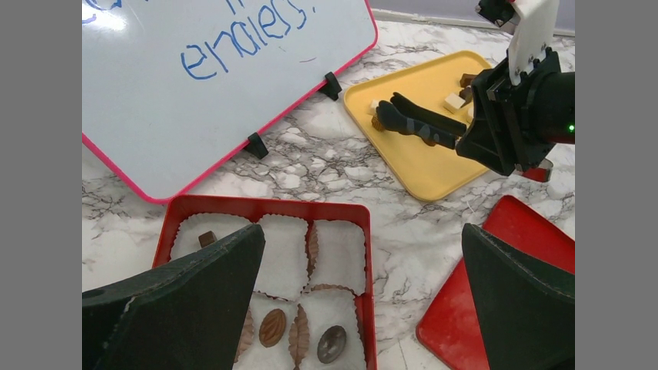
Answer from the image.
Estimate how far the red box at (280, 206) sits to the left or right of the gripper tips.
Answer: 0.096 m left.
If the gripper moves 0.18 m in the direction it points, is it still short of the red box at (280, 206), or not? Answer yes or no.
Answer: No.
